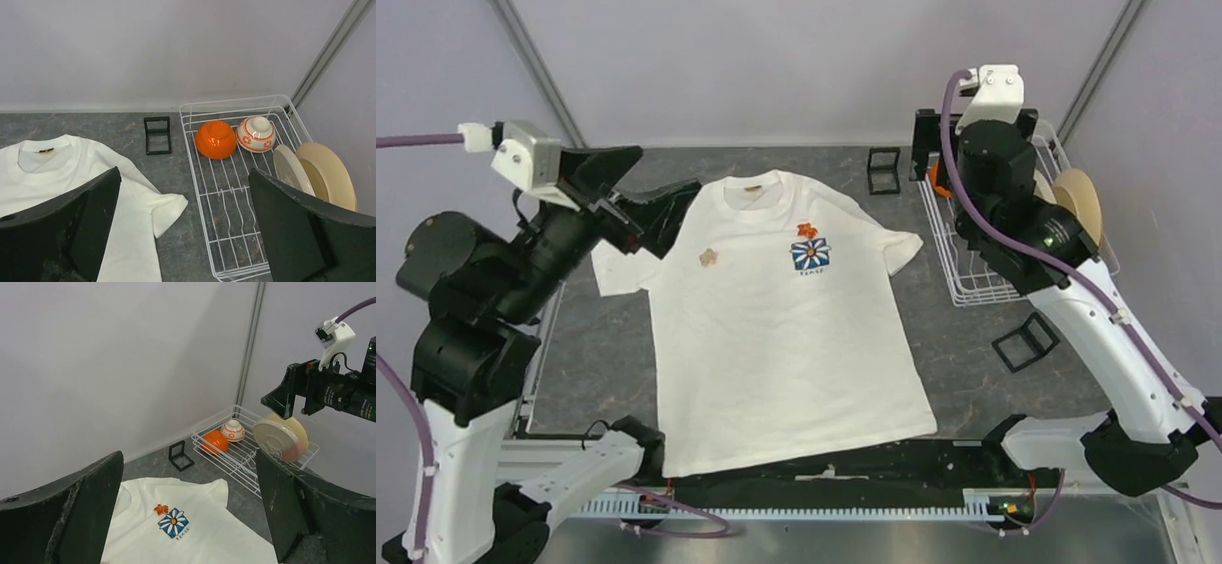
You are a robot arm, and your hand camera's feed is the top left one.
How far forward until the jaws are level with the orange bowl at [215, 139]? approx. 30.5 cm
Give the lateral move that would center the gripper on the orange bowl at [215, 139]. right by 7.8 cm
